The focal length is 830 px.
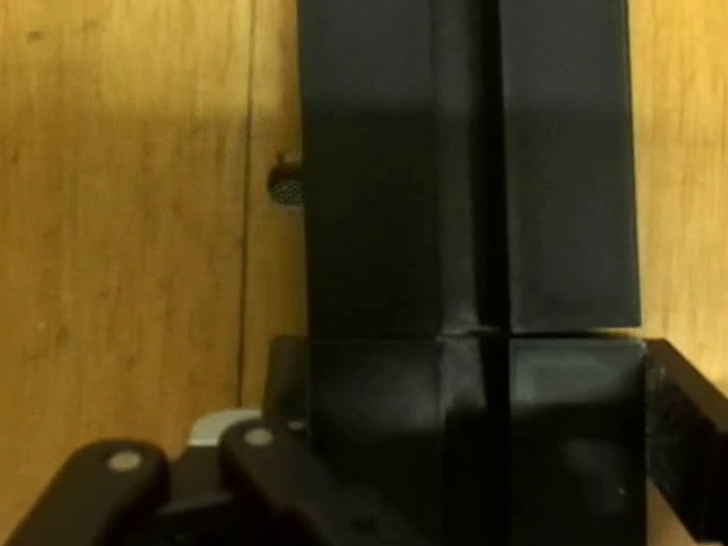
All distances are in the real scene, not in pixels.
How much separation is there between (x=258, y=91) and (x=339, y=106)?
0.03 m

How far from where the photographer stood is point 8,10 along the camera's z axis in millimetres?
163

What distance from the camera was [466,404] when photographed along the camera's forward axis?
0.15 metres

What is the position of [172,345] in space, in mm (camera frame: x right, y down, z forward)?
(-39, 15, 166)

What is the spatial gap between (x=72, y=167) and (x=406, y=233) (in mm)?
69

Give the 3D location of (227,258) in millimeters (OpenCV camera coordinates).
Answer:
(-28, -3, 167)

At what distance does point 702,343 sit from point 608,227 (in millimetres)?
43

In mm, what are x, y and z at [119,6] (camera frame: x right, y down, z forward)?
(-50, -54, 166)

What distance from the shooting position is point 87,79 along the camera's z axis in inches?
6.49

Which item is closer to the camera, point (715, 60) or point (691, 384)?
point (691, 384)

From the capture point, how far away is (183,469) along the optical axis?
120 millimetres

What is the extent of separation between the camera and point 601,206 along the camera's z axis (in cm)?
15.3

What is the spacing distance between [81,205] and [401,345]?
7.1cm

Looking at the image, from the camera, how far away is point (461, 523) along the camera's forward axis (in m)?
0.15

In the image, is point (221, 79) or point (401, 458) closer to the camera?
point (401, 458)

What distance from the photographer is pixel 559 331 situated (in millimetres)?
152

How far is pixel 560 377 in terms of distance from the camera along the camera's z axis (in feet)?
0.49

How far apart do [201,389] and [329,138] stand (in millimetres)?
57

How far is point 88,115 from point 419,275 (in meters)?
0.07

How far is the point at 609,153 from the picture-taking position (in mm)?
154

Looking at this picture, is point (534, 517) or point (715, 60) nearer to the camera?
point (534, 517)
